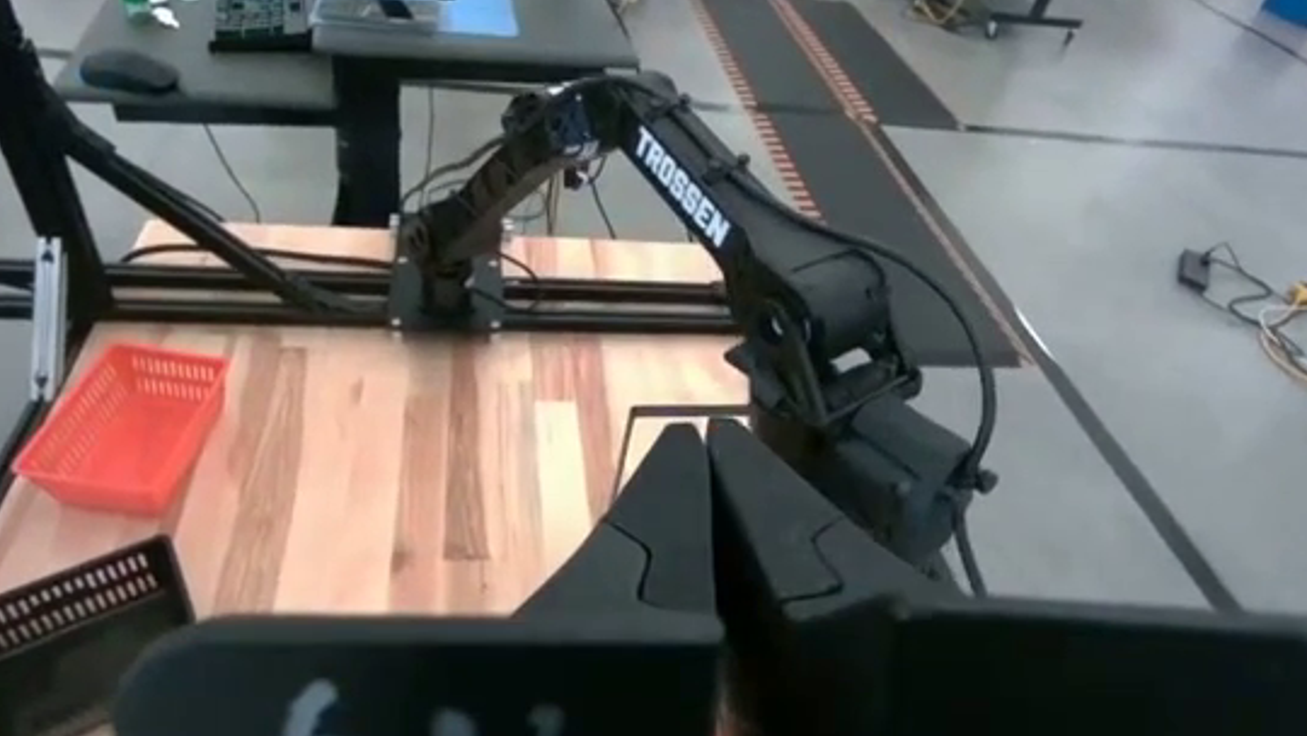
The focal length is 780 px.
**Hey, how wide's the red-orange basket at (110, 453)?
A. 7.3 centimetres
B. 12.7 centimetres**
B

